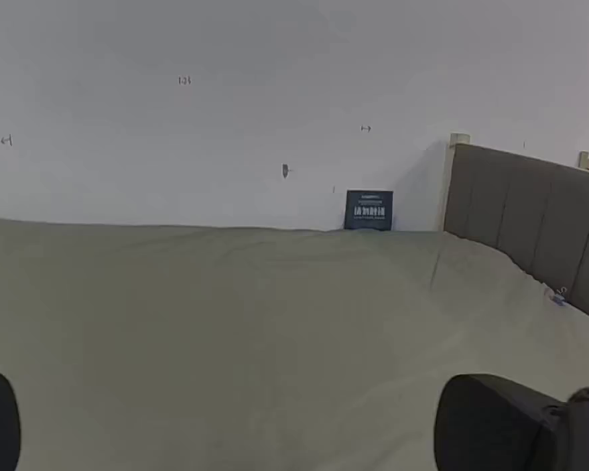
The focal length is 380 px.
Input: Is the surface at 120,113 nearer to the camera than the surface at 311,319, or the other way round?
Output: surface at 311,319
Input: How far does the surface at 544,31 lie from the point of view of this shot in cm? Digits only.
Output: 130.6
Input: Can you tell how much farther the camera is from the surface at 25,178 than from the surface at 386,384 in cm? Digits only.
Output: 54.6
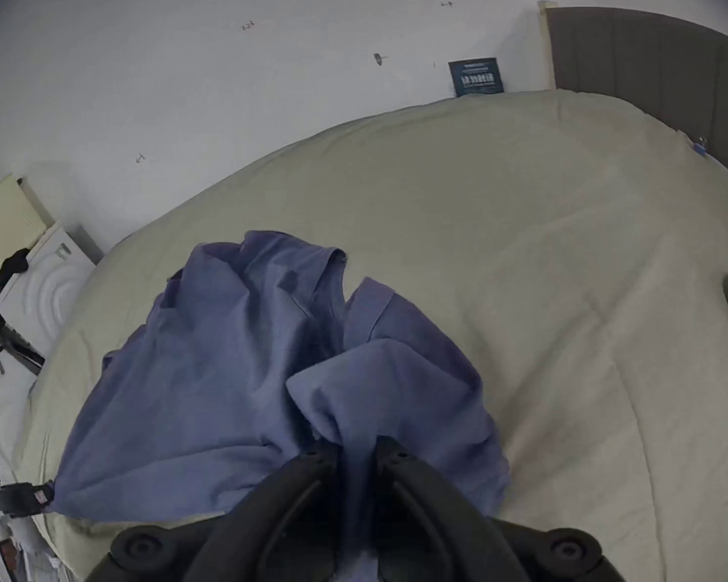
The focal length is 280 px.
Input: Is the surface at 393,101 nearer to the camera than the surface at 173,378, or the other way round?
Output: surface at 173,378
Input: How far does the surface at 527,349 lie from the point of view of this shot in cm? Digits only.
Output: 17.3
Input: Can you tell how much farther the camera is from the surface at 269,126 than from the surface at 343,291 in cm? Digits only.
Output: 59.8
